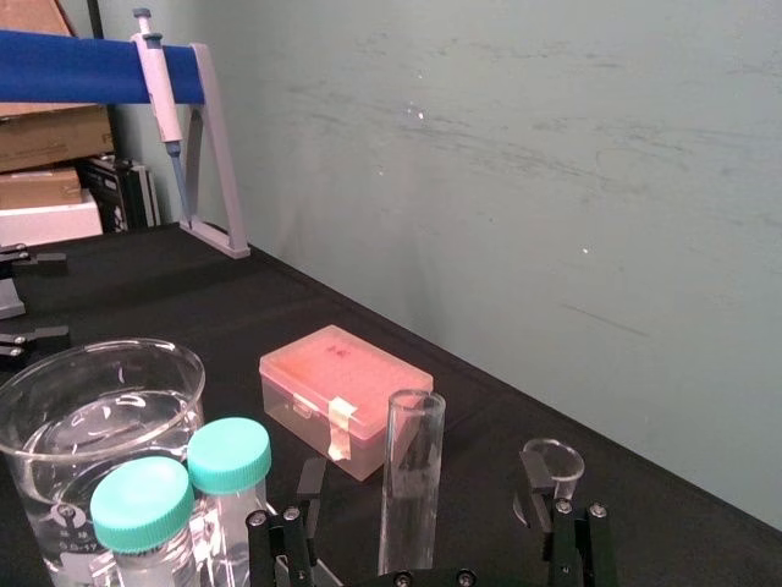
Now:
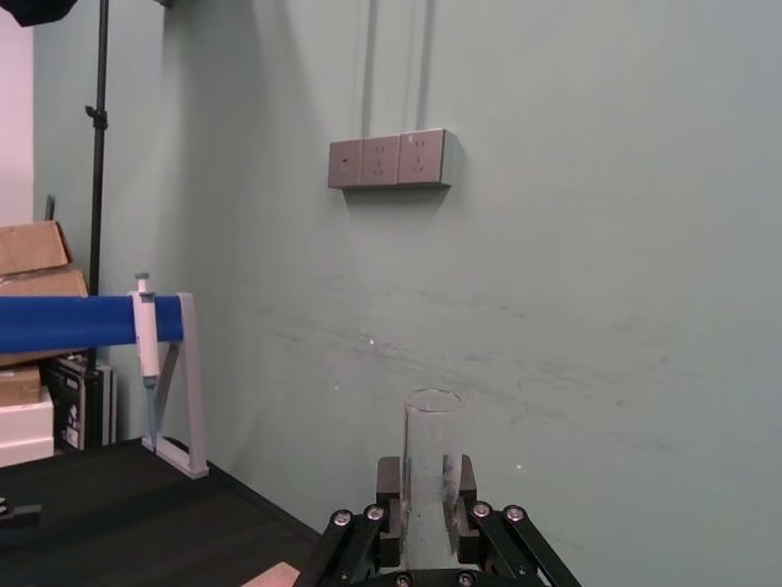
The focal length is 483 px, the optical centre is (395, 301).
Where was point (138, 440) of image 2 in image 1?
[176, 224]
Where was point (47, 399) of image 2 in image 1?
[89, 200]
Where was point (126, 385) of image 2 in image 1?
[164, 187]
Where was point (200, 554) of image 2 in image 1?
[247, 322]
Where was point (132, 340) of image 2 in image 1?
[145, 98]
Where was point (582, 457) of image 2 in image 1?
[663, 239]
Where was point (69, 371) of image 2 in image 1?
[105, 171]
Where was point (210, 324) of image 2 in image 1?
[239, 111]
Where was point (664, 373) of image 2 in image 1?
out of view
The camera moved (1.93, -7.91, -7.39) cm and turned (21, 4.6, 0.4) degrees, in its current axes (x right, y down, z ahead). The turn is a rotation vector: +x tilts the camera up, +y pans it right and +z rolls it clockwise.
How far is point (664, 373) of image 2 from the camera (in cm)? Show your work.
Same point in image 1: out of view, so can't triangulate
Depth by eye ≈ 61.1 cm
